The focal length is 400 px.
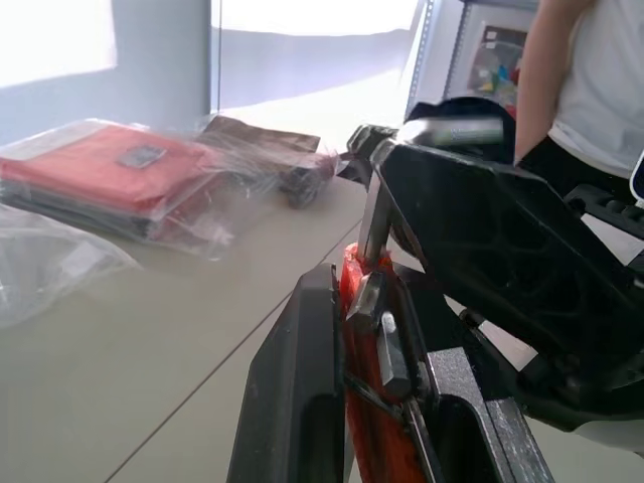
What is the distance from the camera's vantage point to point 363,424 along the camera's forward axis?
6.9cm

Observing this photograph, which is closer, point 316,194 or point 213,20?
point 316,194

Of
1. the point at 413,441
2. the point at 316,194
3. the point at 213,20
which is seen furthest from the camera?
the point at 213,20

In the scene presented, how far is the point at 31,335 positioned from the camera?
0.326 metres

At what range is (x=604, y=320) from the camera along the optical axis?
0.241ft

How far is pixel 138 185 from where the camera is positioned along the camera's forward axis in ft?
1.505

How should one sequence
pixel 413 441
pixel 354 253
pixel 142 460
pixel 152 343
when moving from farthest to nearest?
pixel 152 343 → pixel 142 460 → pixel 354 253 → pixel 413 441

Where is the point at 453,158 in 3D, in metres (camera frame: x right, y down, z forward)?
(0.023, -0.016, 0.071)

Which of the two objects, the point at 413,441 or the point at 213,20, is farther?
the point at 213,20

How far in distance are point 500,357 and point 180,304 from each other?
339 mm

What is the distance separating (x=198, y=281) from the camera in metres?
0.417

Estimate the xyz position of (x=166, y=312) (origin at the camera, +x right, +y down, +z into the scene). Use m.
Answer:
(-0.143, 0.061, 0.370)

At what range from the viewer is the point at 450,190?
2.83 inches

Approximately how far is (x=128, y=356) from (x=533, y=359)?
31.4 cm

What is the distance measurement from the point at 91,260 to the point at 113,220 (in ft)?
0.307

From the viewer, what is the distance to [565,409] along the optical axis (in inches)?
3.49

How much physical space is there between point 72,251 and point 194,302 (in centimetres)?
11.9

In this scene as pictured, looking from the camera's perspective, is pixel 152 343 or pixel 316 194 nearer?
pixel 152 343

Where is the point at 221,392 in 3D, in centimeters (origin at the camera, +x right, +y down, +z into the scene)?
(-7.6, 11.2, 30.5)

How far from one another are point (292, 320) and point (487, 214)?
40 mm

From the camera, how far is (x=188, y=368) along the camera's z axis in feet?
1.047

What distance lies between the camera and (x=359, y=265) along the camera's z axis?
0.271ft
